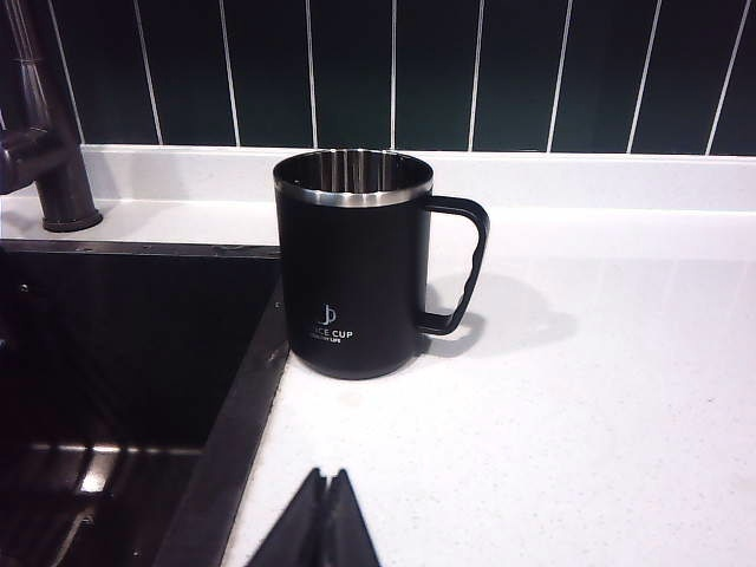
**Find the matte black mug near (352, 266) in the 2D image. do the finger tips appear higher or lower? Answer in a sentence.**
In the 2D image, the finger tips appear lower than the matte black mug near (352, 266).

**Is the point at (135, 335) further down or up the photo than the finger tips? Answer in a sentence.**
In the photo, the point at (135, 335) appears further up.

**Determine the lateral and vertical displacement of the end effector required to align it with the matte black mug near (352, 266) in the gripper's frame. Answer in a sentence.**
In the end effector's frame, pointing the fingers straight at the matte black mug near (352, 266) calls for a shift of 1.0 cm left and 4.9 cm down.

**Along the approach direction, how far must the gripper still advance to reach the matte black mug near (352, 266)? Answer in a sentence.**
The matte black mug near (352, 266) lies ahead of the gripper tips, along the gripper axis, by 16.5 cm.

